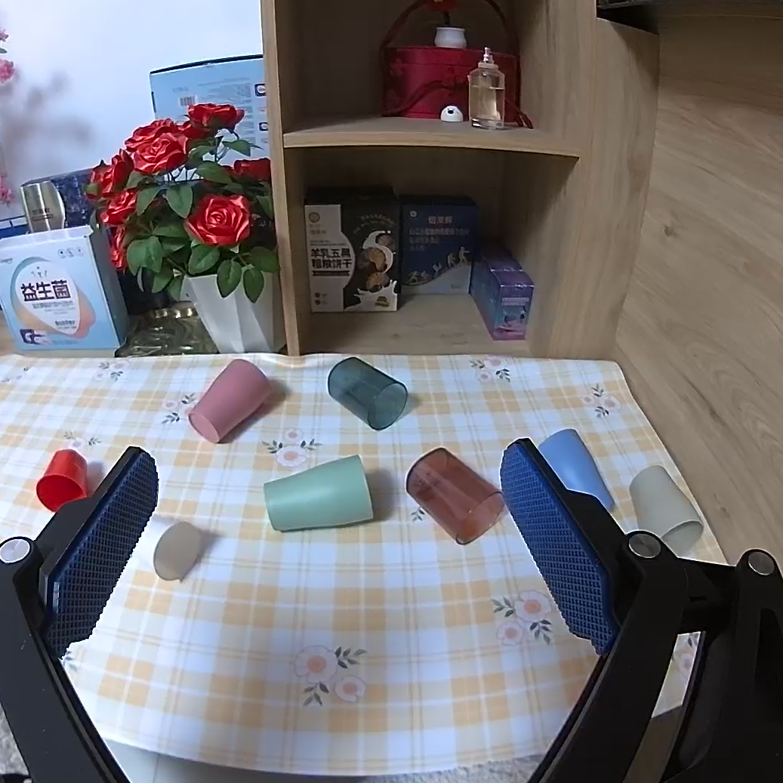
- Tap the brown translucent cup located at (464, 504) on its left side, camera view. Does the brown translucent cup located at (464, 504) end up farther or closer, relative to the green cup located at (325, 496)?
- Farther.
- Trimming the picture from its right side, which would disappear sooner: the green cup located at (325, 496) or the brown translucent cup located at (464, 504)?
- The brown translucent cup.
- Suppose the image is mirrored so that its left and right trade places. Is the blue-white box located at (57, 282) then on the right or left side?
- Right.
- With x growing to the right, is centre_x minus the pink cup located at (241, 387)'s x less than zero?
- No.
